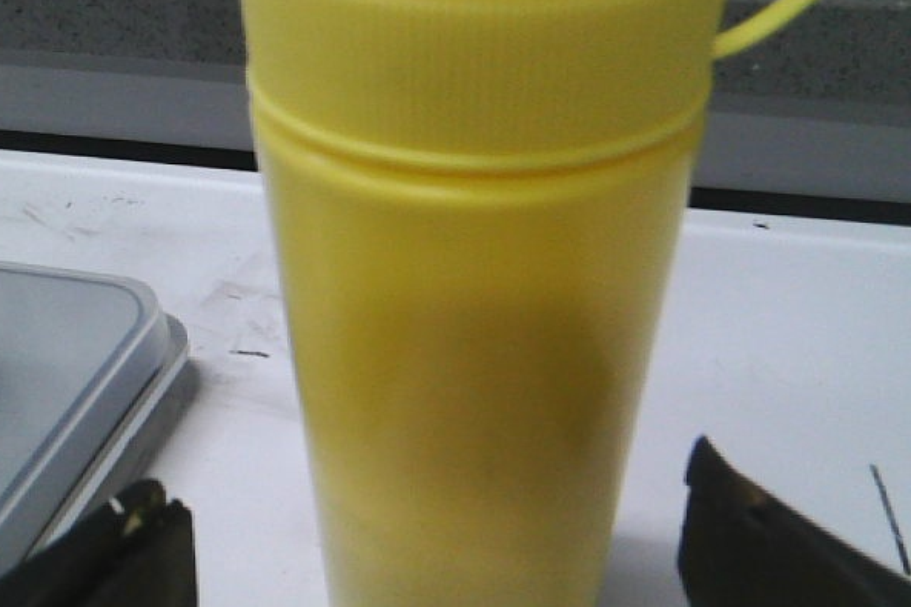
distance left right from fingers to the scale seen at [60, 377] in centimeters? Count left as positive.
10.3
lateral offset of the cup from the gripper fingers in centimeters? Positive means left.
-0.4
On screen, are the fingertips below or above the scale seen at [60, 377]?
below
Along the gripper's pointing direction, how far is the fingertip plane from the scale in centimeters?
9.5
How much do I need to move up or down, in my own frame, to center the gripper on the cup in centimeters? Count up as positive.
6.0
